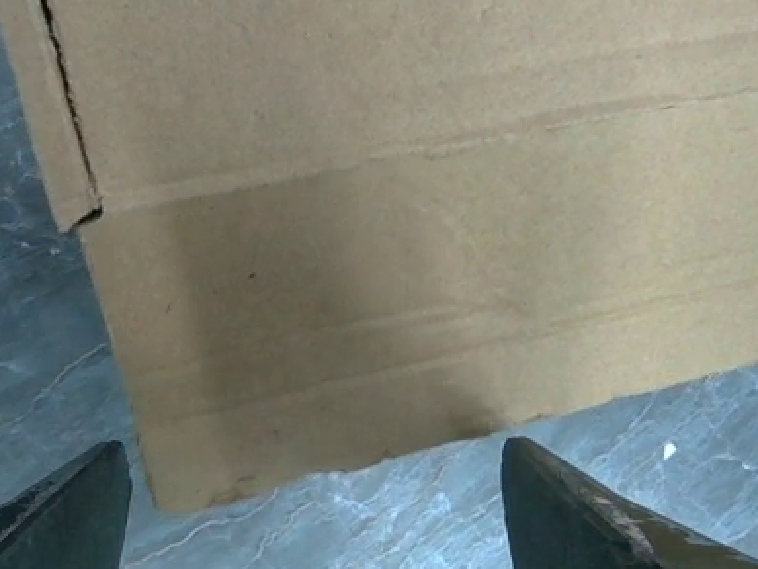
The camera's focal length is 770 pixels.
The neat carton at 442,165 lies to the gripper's right.
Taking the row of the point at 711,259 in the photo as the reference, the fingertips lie below it.
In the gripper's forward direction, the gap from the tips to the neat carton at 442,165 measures 1.4 centimeters.
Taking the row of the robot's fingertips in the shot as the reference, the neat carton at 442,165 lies above it.
